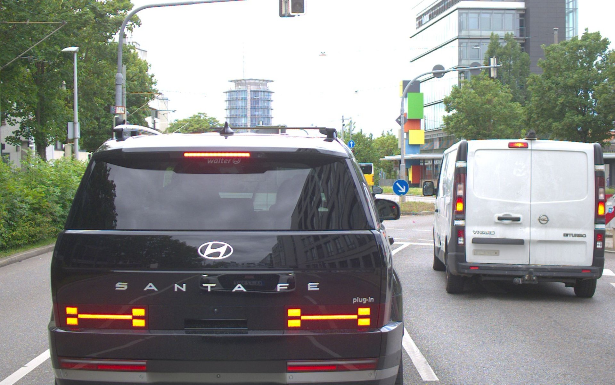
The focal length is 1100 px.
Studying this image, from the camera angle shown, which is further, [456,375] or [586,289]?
[586,289]

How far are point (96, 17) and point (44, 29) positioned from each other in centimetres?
503

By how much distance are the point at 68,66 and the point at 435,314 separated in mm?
40806

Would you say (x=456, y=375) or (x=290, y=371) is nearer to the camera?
(x=290, y=371)

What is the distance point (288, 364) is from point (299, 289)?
0.35 metres

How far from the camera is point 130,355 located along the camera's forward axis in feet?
17.0

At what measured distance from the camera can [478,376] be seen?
27.6ft

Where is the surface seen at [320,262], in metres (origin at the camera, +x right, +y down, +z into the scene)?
(0.07, 0.35, 5.23)

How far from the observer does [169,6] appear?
95.2 ft

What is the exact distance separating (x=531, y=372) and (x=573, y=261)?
4.66 m

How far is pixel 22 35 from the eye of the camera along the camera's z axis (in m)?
45.0

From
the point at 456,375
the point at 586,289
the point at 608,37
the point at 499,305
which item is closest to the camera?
the point at 456,375

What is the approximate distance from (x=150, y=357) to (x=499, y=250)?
27.5 feet

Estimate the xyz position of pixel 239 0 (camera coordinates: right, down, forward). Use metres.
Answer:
(-1.72, -4.88, 28.63)

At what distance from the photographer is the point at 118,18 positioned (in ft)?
161

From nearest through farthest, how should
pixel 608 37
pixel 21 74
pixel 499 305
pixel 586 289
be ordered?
pixel 499 305
pixel 586 289
pixel 21 74
pixel 608 37

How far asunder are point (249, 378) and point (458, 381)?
11.0 ft

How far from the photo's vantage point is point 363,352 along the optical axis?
201 inches

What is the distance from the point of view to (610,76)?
64.2 meters

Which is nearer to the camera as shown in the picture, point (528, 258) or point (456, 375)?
point (456, 375)

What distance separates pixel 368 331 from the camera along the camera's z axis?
5284 millimetres

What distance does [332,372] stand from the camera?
516 centimetres

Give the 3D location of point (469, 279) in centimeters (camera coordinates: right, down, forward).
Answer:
(200, 110, 1334)
